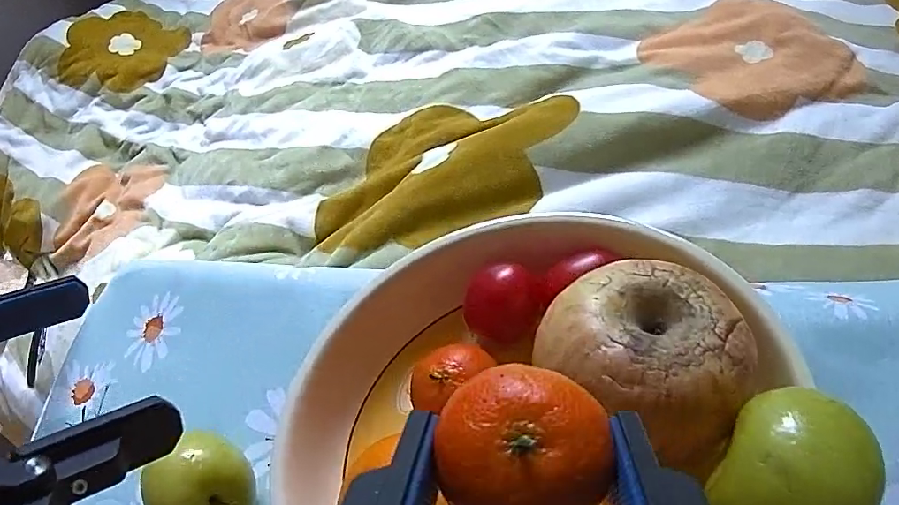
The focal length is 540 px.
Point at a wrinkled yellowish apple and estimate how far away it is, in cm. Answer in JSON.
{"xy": [648, 341], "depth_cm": 15.2}
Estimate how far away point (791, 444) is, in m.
0.118
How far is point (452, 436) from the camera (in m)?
0.105
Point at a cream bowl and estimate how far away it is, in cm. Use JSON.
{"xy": [316, 385], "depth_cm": 20.8}
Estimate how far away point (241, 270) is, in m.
0.299
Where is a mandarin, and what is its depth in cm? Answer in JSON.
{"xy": [527, 453], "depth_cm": 9.9}
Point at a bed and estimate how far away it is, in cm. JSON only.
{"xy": [518, 111], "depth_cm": 59.5}
